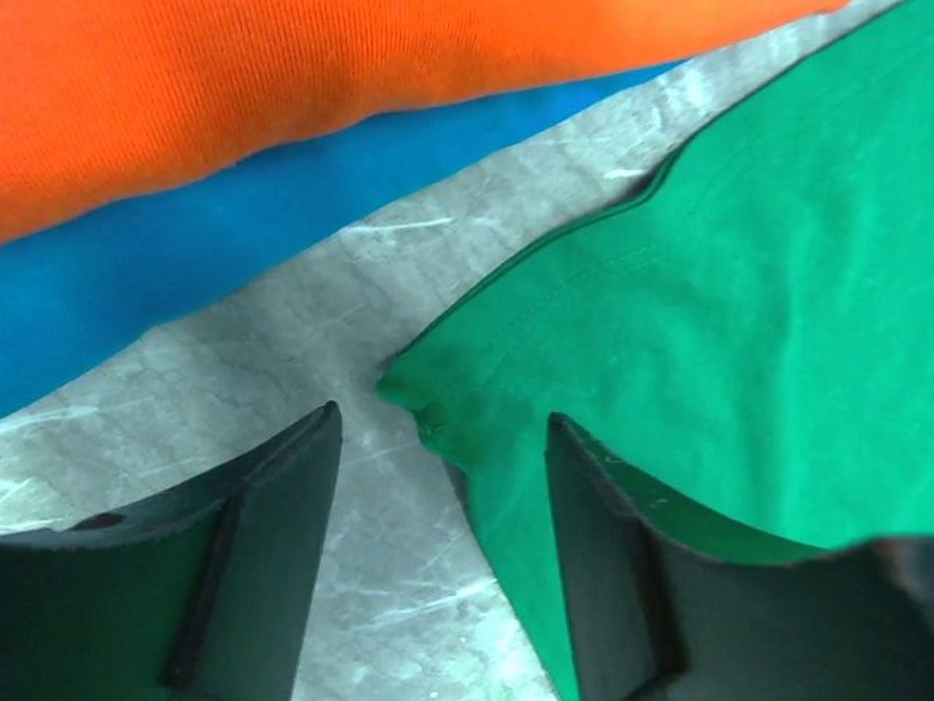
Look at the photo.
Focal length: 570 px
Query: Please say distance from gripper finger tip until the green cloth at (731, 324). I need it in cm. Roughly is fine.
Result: The green cloth at (731, 324) sits 11 centimeters from the gripper's fingertips.
